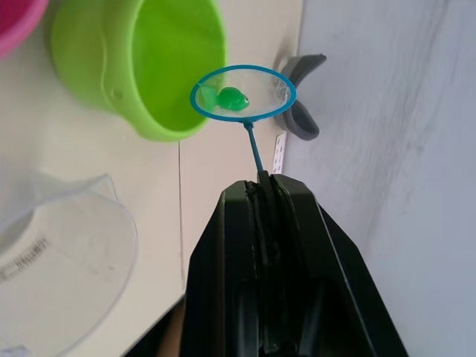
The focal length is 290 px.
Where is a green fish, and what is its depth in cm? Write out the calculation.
Position in the image: (230, 100)
Opposite edges: (202, 98), (247, 98)
Apparent size = 247 - 202 = 45 px
Real size ≈ 3.0 cm
Depth = focal length · real size / apparent size = 290 · 3.0 / 45 = 19.3 cm
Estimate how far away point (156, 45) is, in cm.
24.2
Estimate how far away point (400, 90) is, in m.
0.575
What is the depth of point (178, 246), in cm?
43.2
